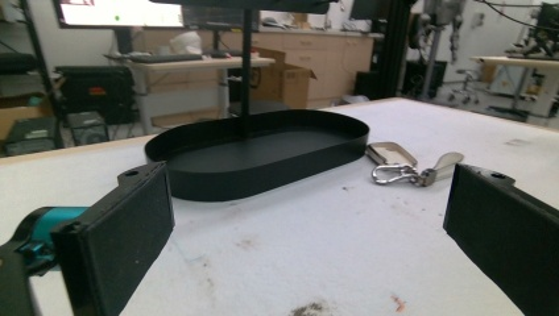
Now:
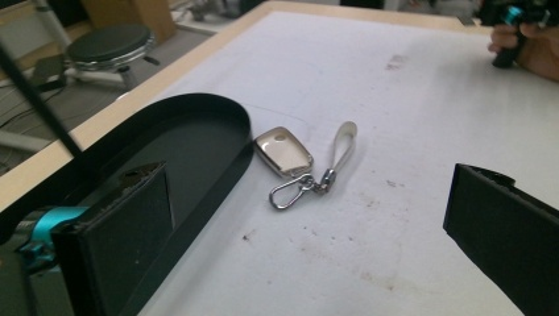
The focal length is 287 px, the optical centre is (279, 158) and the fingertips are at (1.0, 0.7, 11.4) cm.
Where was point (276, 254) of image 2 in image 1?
[368, 202]
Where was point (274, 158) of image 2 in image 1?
[382, 154]
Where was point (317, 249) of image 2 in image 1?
[406, 210]
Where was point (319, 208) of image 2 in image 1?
[415, 192]
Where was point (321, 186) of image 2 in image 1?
[420, 176]
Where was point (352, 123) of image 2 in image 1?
[459, 154]
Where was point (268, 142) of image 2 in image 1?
[379, 148]
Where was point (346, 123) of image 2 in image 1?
[453, 153]
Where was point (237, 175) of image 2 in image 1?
[347, 160]
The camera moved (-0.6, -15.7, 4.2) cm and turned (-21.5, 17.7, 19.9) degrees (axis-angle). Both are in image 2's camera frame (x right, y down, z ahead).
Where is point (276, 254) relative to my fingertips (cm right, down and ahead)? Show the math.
In image 1: (368, 202)
Lens distortion: small
Corrected for the turn = (368, 202) rotated by (21.5, -17.7, -19.9) degrees = (269, 77)
Parallax in y = 77 - 254 = -177 px
Pixels from centre = 77 - 158 = -81 px
Depth = (focal length * move down - pixels from centre * move ahead) / parallax = (287 * (-15.7) - (-81) * 4.2) / (-177) = (-4505.9 - (-340.2)) / (-177) = -4165.7 / (-177) = 23.5 cm
Right of the camera = (x - centre x) * depth / focal length = (276 - 279) * 23.5 / 287 = -0.2 cm
Down from the camera = (y - centre y) * depth / focal length = (254 - 158) * 23.5 / 287 = 7.9 cm
Offset = (right, down, depth) - fingertips = (-0.2, 7.9, 23.5) - (1.0, 0.7, 11.4) = (-1.2, 7.2, 12.1) cm
Between the fingers? no
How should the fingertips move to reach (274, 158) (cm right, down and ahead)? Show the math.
In image 1: (382, 154)
Lens distortion: small
Corrected for the turn = (382, 154) rotated by (21.5, -17.7, -19.9) degrees = (268, 23)
Parallax in y = 23 - 158 = -135 px
Pixels from centre = 23 - 158 = -135 px
Depth = (focal length * move down - pixels from centre * move ahead) / parallax = (287 * (-15.7) - (-135) * 4.2) / (-135) = (-4505.9 - (-567)) / (-135) = -3938.9 / (-135) = 29.2 cm
Right of the camera = (x - centre x) * depth / focal length = (274 - 279) * 29.2 / 287 = -0.5 cm
Down from the camera = (y - centre y) * depth / focal length = (158 - 158) * 29.2 / 287 = 0.0 cm
Offset = (right, down, depth) - fingertips = (-0.5, 0.0, 29.2) - (1.0, 0.7, 11.4) = (-1.5, -0.7, 17.8) cm
Between the fingers? no
